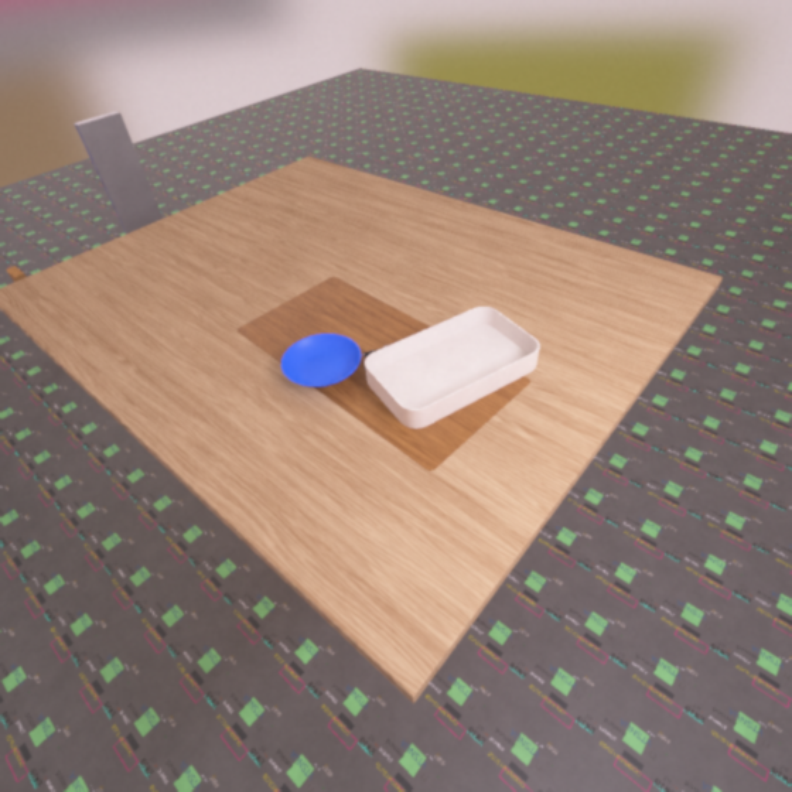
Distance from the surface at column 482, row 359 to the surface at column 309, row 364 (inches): 13.4
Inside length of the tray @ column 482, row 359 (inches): 11.6
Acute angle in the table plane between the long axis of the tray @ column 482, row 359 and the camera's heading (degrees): 62
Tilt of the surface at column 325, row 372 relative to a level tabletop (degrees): 0
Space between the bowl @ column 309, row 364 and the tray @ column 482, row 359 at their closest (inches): 0.6
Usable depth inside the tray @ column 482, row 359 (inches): 1.7
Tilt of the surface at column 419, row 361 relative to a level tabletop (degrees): 0
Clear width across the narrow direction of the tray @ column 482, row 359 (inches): 6.7
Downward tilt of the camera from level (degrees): 45
